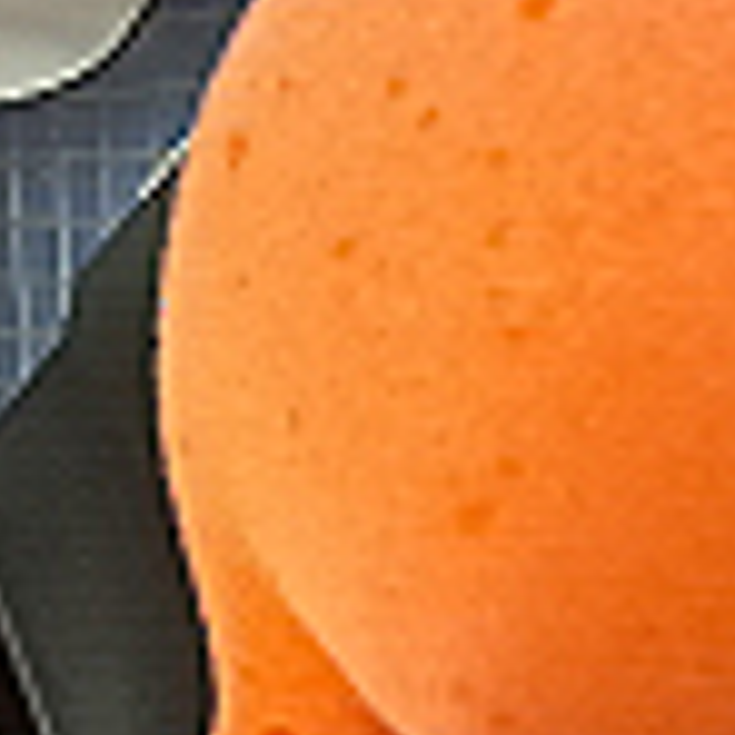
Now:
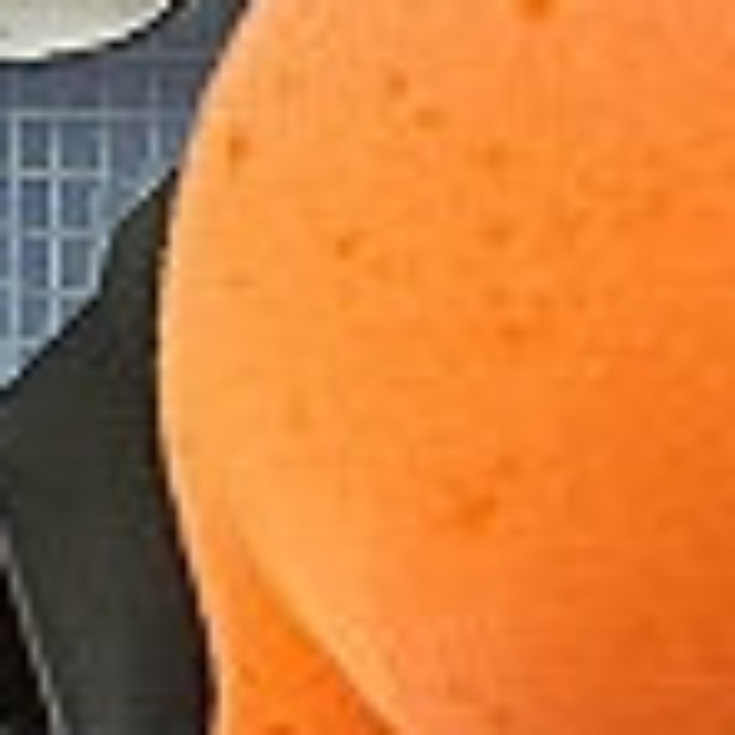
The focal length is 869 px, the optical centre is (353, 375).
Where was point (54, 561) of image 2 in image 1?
[44, 604]
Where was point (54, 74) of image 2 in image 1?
[7, 122]
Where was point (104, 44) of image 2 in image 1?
[56, 85]
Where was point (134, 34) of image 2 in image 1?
[85, 74]
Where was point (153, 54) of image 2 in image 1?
[105, 94]
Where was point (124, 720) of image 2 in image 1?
out of view
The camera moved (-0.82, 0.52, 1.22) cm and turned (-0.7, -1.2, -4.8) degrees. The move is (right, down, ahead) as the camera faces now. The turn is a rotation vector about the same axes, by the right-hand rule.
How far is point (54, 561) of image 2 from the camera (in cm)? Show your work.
In image 1: (44, 604)
Lens distortion: small
Corrected for the turn = (44, 604) rotated by (0.7, 1.2, 4.8) degrees = (48, 565)
Disparity in x = 48 - 54 = -6 px, too small to triangulate
Depth ≈ 47.9 cm
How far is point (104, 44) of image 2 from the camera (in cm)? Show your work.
In image 1: (56, 85)
Lens distortion: small
Corrected for the turn = (56, 85) rotated by (0.7, 1.2, 4.8) degrees = (101, 52)
Disparity in y = 52 - 44 = 8 px, too small to triangulate
Depth ≈ 72.4 cm
